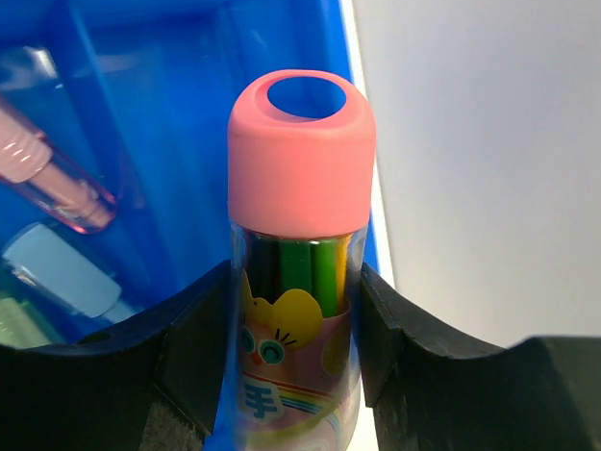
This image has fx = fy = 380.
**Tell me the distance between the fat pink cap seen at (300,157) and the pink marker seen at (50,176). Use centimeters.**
approx. 12.5 cm

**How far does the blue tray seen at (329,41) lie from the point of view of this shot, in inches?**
approx. 5.9 in

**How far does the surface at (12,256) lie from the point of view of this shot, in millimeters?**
approx. 154 mm

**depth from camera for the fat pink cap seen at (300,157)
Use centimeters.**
approx. 9.2 cm

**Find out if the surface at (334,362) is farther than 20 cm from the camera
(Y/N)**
N

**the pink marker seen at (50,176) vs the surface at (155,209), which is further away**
the surface at (155,209)

